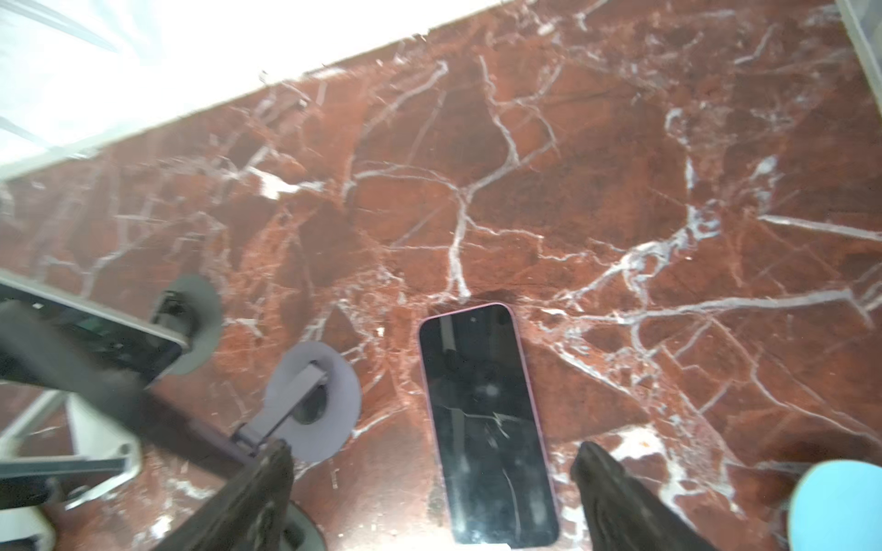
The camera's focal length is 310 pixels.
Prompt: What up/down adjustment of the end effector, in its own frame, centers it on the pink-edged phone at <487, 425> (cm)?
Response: Down 9.1 cm.

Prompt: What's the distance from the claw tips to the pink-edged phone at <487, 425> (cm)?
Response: About 13.0 cm.

